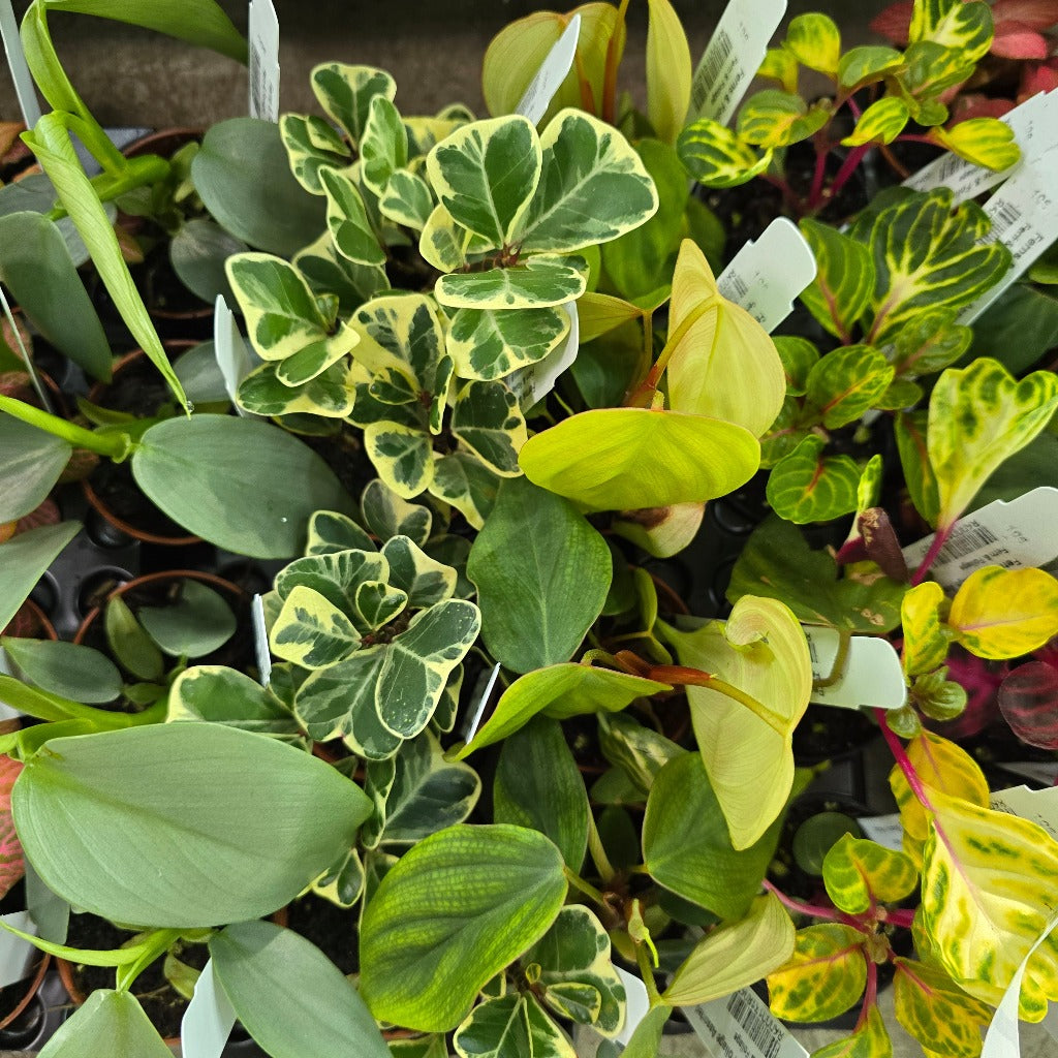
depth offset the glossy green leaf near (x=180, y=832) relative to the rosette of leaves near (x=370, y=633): -8.0 cm
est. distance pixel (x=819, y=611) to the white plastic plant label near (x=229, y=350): 25.8 cm
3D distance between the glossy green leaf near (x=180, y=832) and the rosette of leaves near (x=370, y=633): 11.6 cm
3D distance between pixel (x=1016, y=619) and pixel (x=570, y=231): 23.0 cm
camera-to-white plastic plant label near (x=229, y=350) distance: 51.8 cm
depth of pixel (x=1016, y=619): 51.5 cm
